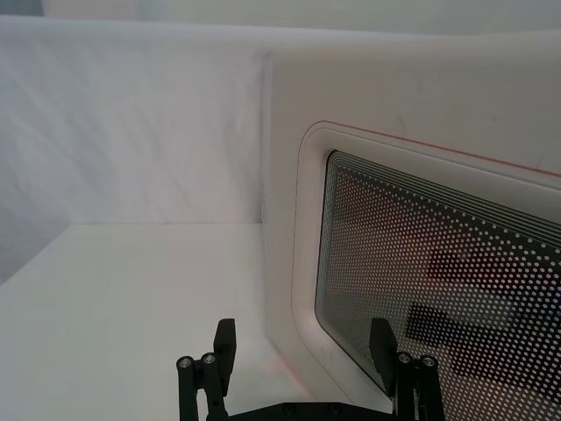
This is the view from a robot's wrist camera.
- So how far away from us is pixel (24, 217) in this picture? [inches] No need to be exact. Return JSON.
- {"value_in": 21}
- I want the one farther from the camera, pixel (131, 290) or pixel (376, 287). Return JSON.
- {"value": "pixel (131, 290)"}
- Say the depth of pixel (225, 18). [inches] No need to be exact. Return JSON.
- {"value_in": 21}
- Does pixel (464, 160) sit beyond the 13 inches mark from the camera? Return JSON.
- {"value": false}
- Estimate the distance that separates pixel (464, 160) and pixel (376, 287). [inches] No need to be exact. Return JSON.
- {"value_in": 4}
